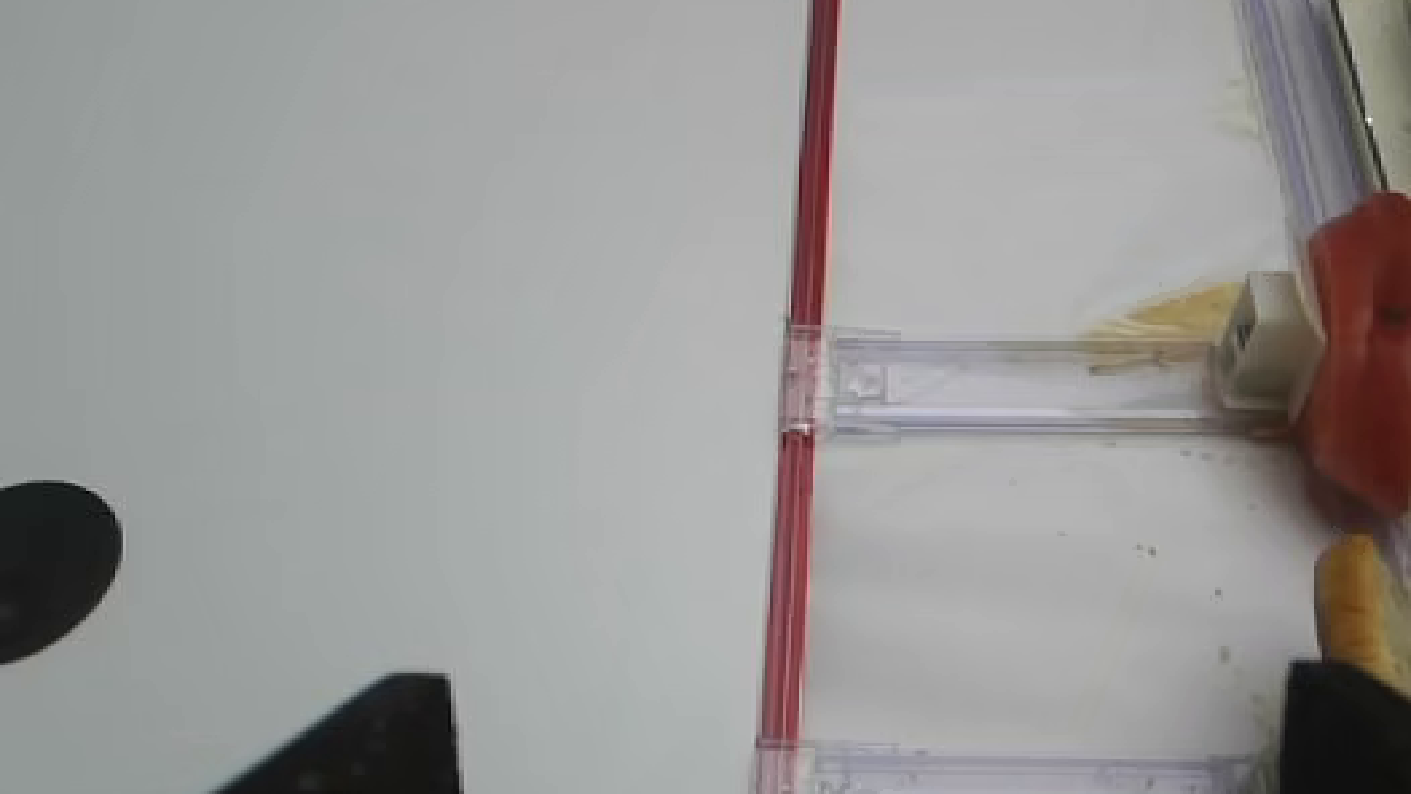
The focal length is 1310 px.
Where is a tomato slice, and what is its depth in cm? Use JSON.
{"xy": [1361, 417], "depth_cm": 35.3}
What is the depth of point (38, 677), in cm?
36.1
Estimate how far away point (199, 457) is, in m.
0.400
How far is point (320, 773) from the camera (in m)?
0.096
